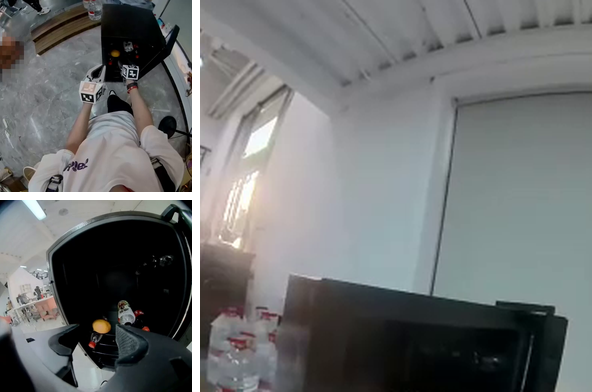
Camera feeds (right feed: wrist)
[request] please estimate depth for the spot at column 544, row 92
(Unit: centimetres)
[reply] 181.4 centimetres.
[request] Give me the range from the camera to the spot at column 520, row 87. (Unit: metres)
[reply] 1.900 metres.
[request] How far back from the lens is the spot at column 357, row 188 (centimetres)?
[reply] 209.5 centimetres.
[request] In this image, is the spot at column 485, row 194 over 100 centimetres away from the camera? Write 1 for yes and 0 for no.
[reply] 1
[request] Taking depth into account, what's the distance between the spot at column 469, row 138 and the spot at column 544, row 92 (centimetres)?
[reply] 72.8 centimetres.
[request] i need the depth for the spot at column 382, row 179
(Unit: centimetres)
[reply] 197.1 centimetres.
